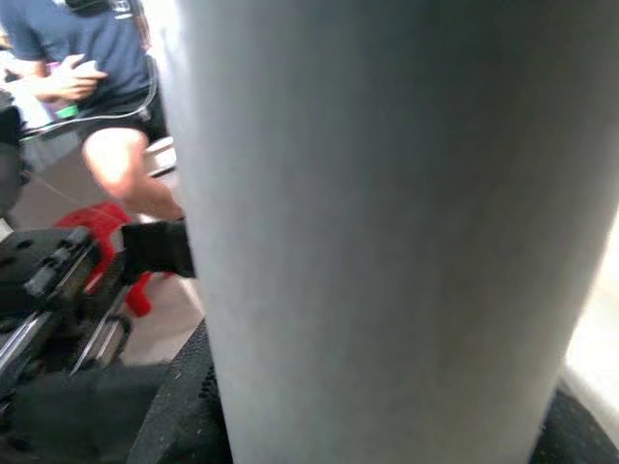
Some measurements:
The spot at pixel (278,148) is how far from the camera?
Options: 7.6cm | 4.4cm
=> 4.4cm
Does the spot at pixel (195,365) lie beyond 20cm of the camera?
Options: No | Yes
=> No
What's the distance from my viewpoint to the spot at pixel (444,162)?
Options: 4.2cm | 2.4cm
=> 4.2cm
The spot at pixel (348,71) and the spot at pixel (401,321): distance?
Options: 5.0cm | 3.0cm
=> 3.0cm
